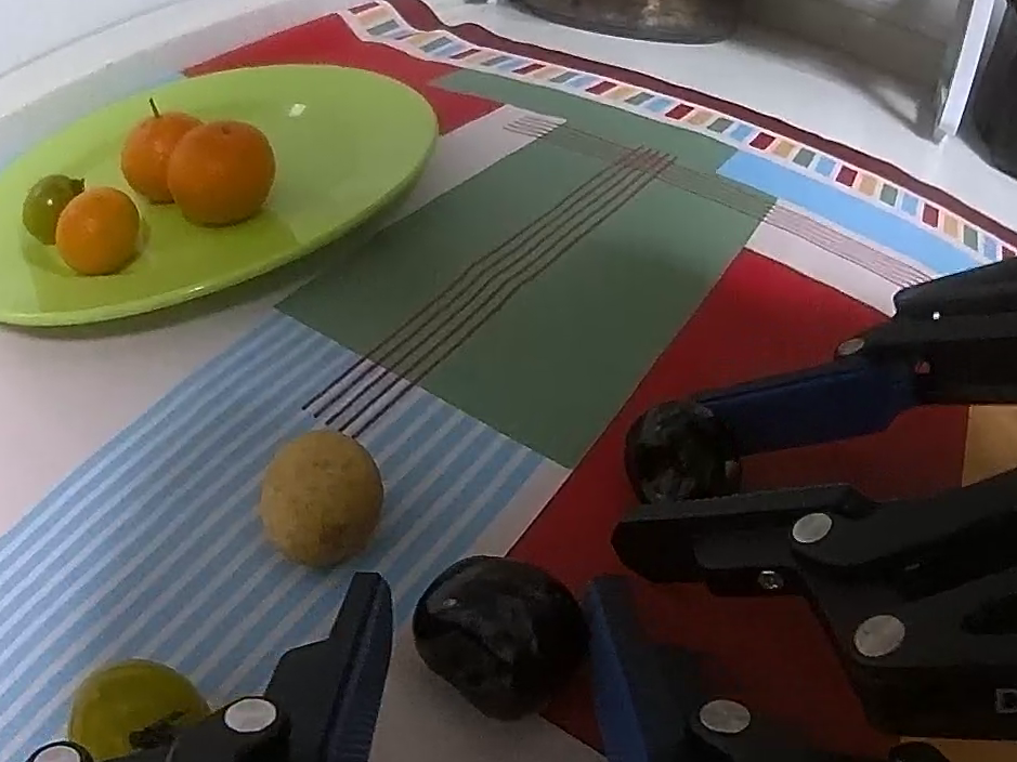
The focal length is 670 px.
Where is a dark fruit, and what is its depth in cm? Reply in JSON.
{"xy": [500, 649], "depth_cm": 10.6}
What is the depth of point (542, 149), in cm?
27.8
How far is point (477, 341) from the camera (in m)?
0.190
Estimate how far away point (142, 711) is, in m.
0.094
